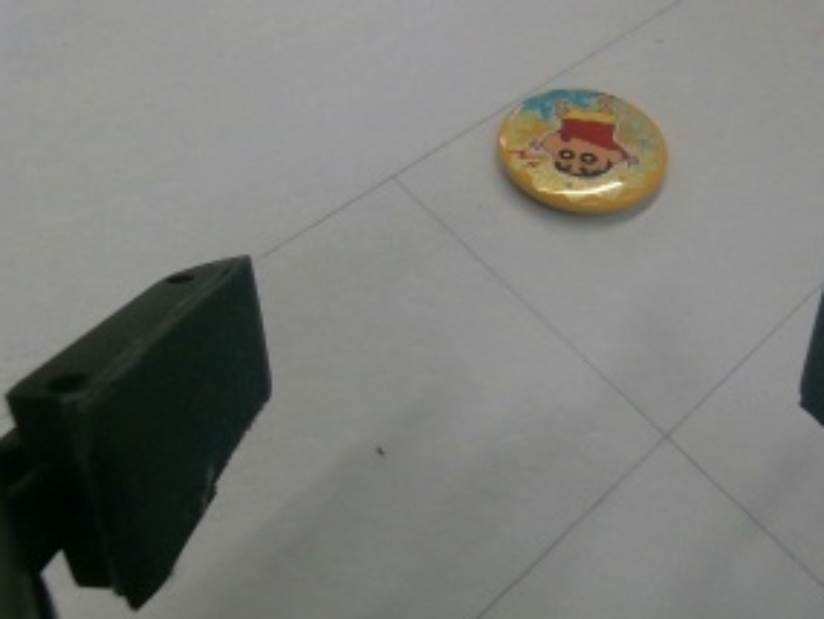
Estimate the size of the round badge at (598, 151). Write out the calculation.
True size ≈ 4.2 cm
Edges: (501, 151), (666, 151)
Size in the image = 666 - 501 = 165 px
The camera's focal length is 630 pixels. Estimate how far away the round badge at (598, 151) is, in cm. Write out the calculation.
Distance from the camera = focal length × true size / size in the image = 630 × 4.2 / 165 = 16.0 cm
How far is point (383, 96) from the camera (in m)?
0.17
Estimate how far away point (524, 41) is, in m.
0.19
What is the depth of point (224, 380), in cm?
8.2
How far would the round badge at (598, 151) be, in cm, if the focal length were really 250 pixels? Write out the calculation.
Distance from the camera = focal length × true size / size in the image = 250 × 4.2 / 165 = 6.4 cm
